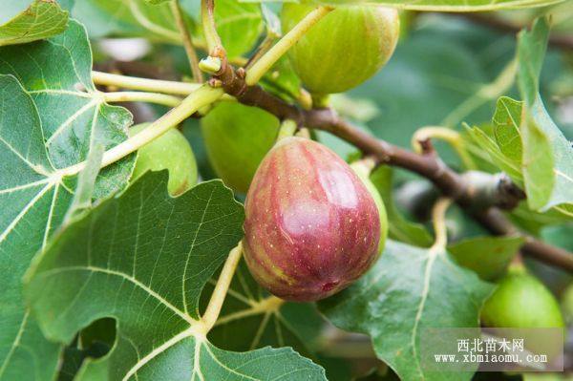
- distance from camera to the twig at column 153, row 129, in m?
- 0.305 m
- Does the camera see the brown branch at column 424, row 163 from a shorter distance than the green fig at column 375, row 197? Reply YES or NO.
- NO
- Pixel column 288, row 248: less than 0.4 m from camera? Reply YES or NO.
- YES
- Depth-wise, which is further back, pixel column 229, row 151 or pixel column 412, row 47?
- pixel column 412, row 47
